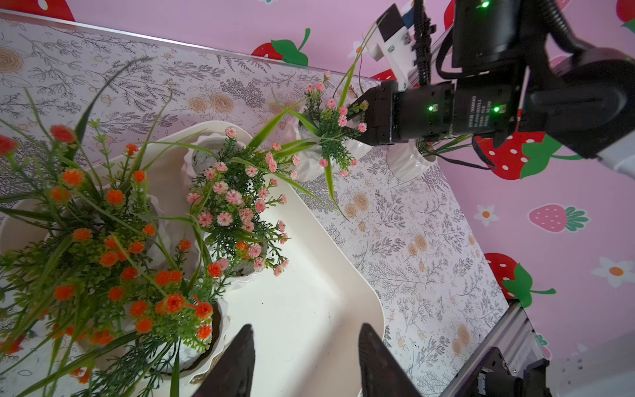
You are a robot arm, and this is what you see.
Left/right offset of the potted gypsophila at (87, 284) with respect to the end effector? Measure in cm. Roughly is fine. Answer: 14 cm left, roughly.
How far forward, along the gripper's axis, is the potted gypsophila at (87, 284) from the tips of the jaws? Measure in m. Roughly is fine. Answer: Around 0.04 m to go.
